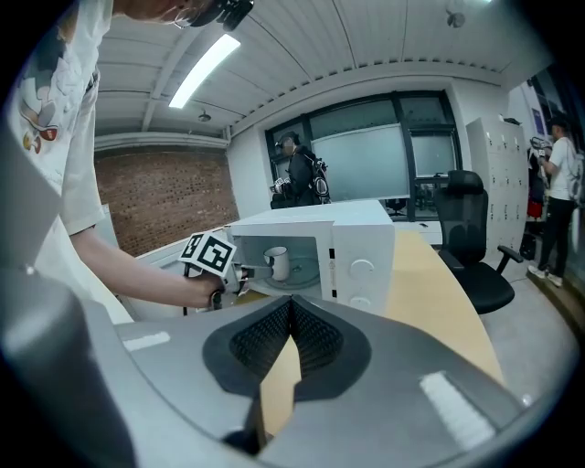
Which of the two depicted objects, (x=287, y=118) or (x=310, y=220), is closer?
(x=310, y=220)

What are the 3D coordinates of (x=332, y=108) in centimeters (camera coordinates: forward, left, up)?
(193.8, -69.6, 220.5)

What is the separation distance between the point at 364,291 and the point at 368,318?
17.3 cm

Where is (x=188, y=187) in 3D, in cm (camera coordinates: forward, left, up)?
(228.3, 206.8, 86.0)

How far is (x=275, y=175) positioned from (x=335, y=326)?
3.123 metres

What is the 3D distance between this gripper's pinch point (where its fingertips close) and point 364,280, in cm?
16.4

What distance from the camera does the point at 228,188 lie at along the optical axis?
307.3 cm

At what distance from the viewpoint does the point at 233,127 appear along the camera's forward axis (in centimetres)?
250.8

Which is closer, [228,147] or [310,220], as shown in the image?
[310,220]

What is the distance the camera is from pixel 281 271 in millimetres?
427

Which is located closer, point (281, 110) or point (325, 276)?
point (325, 276)

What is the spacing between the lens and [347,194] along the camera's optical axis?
2.305m

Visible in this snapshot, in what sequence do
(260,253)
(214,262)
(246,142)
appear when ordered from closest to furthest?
(214,262)
(260,253)
(246,142)

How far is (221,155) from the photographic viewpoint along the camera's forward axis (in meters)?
2.817

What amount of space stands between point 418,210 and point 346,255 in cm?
258.2

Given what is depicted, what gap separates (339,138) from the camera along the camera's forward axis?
6.780 feet

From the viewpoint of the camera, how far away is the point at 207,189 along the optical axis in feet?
8.628

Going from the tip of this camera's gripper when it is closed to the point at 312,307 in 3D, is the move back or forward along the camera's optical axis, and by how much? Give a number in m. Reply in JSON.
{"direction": "back", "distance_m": 0.021}

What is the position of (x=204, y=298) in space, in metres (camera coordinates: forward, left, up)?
(0.225, 0.172, -0.130)

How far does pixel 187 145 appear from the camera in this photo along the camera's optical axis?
6.949ft

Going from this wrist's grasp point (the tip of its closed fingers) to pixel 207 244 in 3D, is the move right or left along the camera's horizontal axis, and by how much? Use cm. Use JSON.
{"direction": "left", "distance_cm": 14.7}

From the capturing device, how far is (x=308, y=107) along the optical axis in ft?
6.445

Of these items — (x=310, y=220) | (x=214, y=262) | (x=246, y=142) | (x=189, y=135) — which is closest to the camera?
(x=214, y=262)

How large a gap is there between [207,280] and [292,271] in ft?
0.969

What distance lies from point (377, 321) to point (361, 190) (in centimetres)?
250.6

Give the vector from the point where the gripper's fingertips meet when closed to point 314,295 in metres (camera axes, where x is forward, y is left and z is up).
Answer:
(0.234, -0.064, -0.116)

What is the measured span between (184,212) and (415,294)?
10.406 ft
